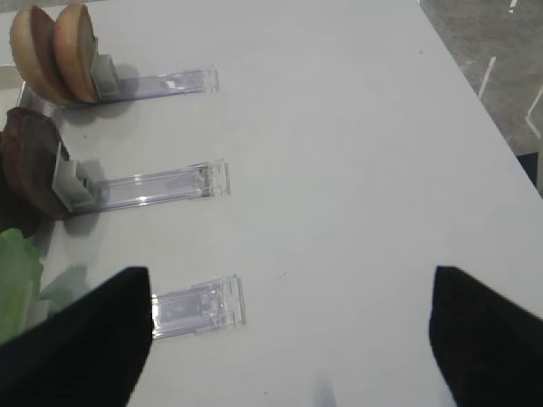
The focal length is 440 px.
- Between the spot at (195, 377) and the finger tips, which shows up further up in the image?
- The finger tips are further up in the image.
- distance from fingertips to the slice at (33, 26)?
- The separation between the fingertips and the slice at (33, 26) measures 366 millimetres.
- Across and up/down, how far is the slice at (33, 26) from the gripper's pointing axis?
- The alignment correction needed for the slice at (33, 26) in the gripper's own frame is 211 millimetres to the left and 69 millimetres up.
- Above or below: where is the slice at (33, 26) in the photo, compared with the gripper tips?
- The slice at (33, 26) appears above the gripper tips in the photo.
